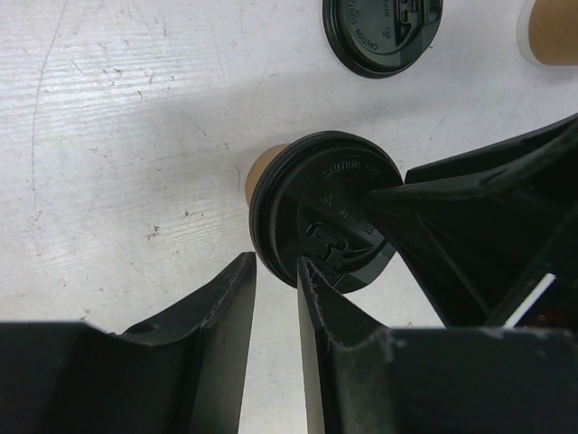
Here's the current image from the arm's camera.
- foreground pick, the spot at pixel (449, 234) vs the spot at pixel (48, 171): the spot at pixel (449, 234)
- the spot at pixel (289, 107) camera range: 25.9 cm
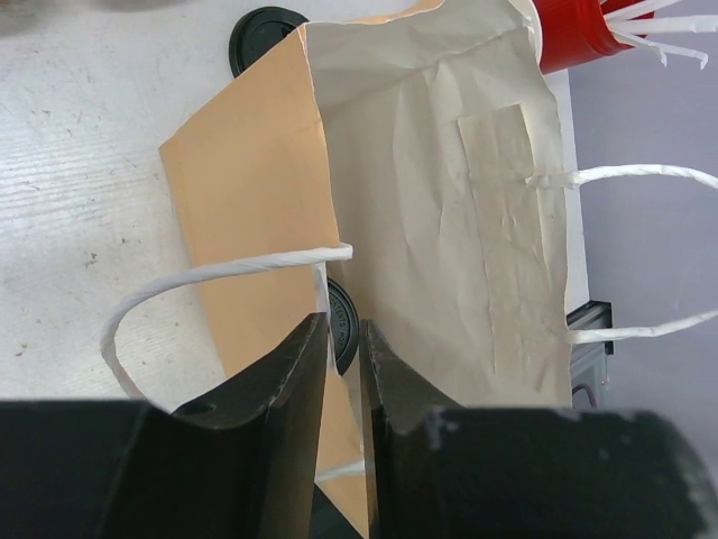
- foreground pick, the spot at pixel (423, 135) vs the spot at pixel (498, 29): the spot at pixel (498, 29)
- the spot at pixel (35, 380) camera range: 32.0 cm
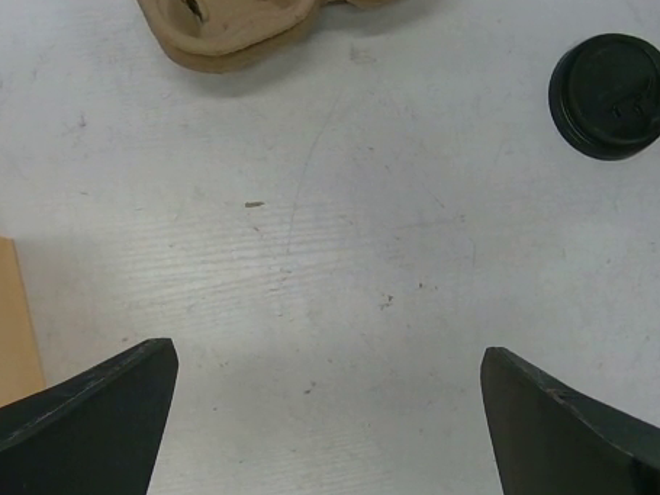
- foreground pick, the spot at pixel (392, 79) vs the spot at pixel (314, 3): the spot at pixel (314, 3)
- the spot at pixel (67, 13) camera range: 39.5 cm
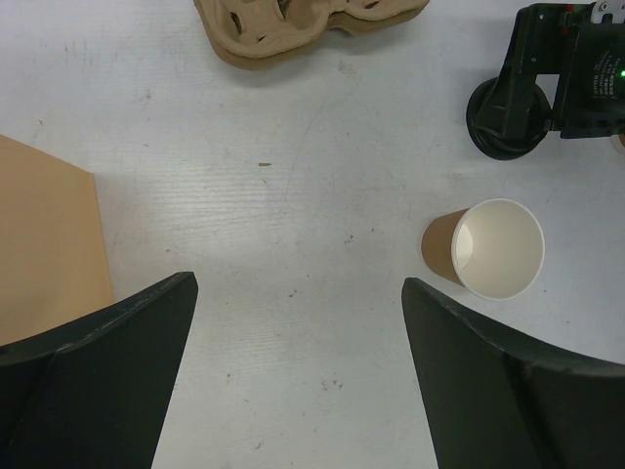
- foreground pick, the spot at pixel (35, 310) vs the spot at pixel (350, 439): the spot at pixel (35, 310)
- the spot at pixel (178, 204) camera range: 36.3 cm
